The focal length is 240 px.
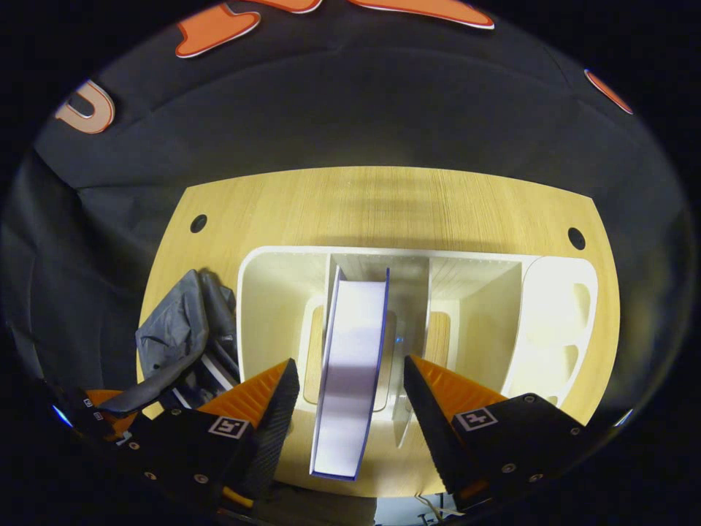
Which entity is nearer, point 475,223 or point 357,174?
point 475,223

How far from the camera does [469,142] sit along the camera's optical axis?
31.4 centimetres

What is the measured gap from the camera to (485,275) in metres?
0.197

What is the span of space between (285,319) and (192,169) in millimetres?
497

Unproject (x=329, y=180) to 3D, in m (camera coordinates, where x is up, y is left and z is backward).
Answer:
(0.190, 0.041, -0.452)

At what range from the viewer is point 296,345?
33.0cm

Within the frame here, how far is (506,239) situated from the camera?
34.1 centimetres

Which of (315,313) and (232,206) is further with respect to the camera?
(232,206)

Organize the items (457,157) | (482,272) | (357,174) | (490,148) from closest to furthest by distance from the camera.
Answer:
(482,272)
(490,148)
(457,157)
(357,174)

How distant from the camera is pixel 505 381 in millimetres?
147

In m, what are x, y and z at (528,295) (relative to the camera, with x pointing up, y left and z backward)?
(-0.030, -0.152, -0.157)

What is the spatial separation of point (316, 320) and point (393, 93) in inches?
15.55

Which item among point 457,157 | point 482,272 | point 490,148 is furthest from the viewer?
point 457,157

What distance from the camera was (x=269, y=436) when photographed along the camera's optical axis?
0.066 m

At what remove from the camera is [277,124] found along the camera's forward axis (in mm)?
319

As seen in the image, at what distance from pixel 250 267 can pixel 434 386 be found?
0.185 m

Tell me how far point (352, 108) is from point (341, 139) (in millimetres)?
90

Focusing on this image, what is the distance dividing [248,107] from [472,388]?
447mm

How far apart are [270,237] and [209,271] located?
15.8 centimetres

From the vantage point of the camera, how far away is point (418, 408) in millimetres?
100

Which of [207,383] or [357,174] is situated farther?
[357,174]

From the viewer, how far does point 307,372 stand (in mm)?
322

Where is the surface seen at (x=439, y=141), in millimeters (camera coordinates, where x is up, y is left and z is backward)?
(236, -154, -331)
